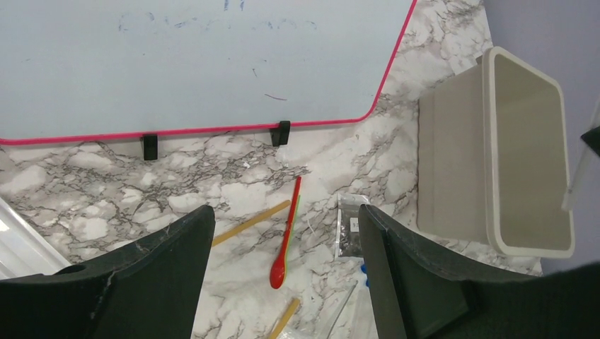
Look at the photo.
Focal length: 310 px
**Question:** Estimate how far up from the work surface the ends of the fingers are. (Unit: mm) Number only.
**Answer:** 230

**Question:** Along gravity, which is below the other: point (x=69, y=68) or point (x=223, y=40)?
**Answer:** point (x=69, y=68)

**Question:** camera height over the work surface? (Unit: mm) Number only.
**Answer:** 366

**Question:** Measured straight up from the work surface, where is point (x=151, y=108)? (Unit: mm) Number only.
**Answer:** 47

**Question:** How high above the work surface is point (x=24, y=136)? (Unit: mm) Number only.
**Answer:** 27

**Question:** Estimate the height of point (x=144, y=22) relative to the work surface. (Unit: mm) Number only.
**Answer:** 104

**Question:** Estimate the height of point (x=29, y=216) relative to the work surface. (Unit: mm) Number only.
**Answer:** 0

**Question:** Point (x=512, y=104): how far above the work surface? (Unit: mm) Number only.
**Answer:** 77

